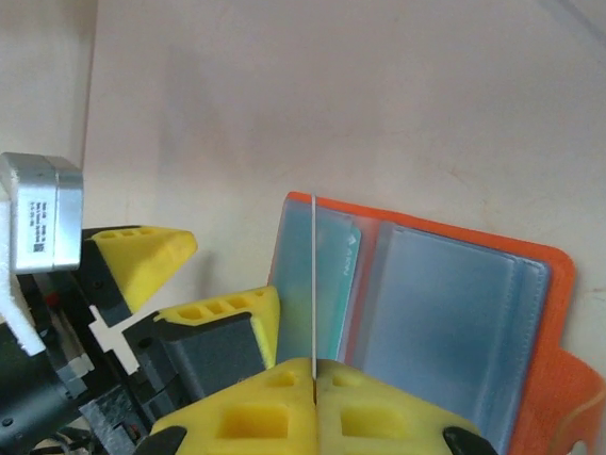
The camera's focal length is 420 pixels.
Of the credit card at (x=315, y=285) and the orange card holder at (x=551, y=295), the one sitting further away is the credit card.
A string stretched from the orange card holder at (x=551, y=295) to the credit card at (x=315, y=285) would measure 103 millimeters.
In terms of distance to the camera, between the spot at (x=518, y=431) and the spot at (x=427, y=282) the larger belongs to the spot at (x=427, y=282).
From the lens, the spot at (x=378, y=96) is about 195 millimeters away.
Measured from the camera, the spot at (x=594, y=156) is 127 millimeters away.
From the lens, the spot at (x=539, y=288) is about 131 millimeters away.
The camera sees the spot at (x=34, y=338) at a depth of 169 millimeters.
